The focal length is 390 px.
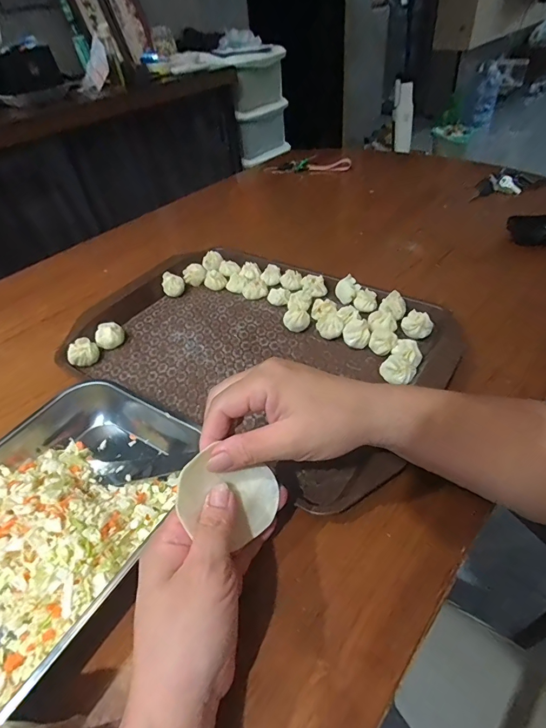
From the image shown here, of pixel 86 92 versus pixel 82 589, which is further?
pixel 86 92

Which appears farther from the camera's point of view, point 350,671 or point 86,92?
point 86,92

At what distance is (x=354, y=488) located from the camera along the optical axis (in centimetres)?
32.3

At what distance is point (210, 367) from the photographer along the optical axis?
0.44 m

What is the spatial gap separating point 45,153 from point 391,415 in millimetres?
1476

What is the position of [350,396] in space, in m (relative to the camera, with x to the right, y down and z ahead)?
(0.050, 0.022, 0.254)

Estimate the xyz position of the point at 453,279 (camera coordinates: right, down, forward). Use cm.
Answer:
(30.7, -14.4, 67.1)

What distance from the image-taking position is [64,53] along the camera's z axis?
1451 mm

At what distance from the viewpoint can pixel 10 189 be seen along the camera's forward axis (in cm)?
122.7

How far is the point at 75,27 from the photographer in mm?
1443

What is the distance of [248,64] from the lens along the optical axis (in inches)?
66.70

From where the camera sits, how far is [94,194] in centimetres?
141.7

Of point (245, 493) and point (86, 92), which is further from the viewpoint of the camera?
point (86, 92)

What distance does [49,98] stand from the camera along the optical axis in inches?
49.05

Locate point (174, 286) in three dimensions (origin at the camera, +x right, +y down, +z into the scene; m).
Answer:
(-0.136, -0.108, 0.554)

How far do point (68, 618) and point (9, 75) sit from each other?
149.7 cm

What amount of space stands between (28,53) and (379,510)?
1549mm

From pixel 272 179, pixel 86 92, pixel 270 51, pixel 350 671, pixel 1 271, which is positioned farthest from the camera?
pixel 270 51

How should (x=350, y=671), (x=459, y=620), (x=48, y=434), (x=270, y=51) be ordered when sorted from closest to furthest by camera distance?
(x=350, y=671)
(x=48, y=434)
(x=459, y=620)
(x=270, y=51)

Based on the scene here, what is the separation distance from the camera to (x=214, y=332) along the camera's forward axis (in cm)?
49.0

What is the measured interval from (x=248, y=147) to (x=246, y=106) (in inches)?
6.53

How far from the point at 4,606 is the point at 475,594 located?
1084mm

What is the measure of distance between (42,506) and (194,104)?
1.72 metres
